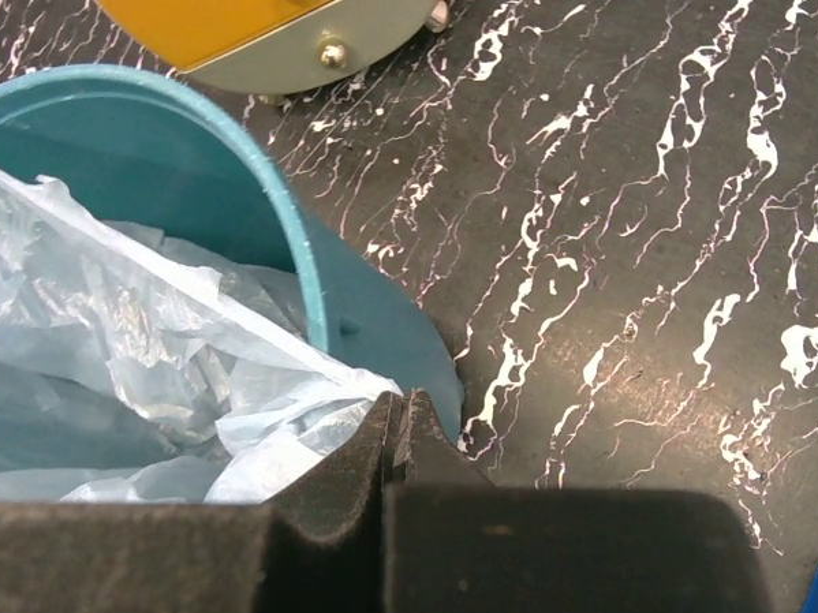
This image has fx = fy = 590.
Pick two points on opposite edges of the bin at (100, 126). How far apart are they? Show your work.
Actual size ≈ 25.9 cm
Opposite edges: (12, 80), (436, 331)
Size in pixels = √((436 - 12)² + (331 - 80)²) = 493 px
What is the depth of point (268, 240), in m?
0.36
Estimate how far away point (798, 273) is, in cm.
38.4
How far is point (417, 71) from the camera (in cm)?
48.9
